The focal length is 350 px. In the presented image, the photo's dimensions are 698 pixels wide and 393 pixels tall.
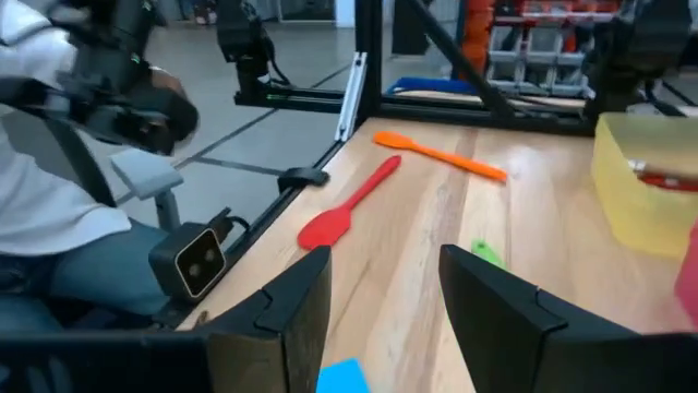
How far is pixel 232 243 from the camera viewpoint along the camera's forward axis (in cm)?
33.9

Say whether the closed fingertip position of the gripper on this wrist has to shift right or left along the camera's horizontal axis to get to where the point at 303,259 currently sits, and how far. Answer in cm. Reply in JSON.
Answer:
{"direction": "left", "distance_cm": 2.3}

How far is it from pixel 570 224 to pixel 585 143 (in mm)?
213

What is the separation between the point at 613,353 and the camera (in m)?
0.044

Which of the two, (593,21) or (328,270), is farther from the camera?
(593,21)

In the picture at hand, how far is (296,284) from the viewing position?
77 millimetres

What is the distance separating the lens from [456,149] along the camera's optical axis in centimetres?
49.8

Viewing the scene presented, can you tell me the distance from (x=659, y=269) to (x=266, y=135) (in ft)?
8.286

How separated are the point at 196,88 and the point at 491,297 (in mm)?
4165

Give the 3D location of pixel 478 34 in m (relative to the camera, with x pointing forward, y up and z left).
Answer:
(2.210, 1.031, -0.803)

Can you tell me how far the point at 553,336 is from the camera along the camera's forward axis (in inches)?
2.22

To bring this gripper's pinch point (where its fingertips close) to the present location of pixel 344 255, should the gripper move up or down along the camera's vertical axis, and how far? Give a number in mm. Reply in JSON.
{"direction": "down", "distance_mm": 34}

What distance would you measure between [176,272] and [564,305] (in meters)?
0.253

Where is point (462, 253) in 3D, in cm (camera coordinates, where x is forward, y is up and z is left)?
(9.6, -1.5, -3.1)

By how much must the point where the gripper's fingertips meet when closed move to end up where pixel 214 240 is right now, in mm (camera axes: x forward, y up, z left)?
(175, -16, 121)

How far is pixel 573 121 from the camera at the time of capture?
51.5cm

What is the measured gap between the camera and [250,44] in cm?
61.4

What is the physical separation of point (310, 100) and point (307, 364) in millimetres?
613

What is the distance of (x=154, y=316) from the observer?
0.269 metres

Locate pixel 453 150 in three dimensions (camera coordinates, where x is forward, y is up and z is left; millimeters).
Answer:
(495, 68, -144)

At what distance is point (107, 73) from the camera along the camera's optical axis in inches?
11.24

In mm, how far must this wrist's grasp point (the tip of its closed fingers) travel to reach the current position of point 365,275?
195

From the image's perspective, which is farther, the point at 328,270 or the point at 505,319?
the point at 328,270

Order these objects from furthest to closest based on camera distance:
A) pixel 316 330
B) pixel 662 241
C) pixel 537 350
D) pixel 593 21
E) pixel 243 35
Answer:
pixel 593 21, pixel 243 35, pixel 662 241, pixel 316 330, pixel 537 350

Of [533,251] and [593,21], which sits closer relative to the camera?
[533,251]

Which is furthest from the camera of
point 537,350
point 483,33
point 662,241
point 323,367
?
point 483,33

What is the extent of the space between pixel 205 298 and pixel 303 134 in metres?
2.391
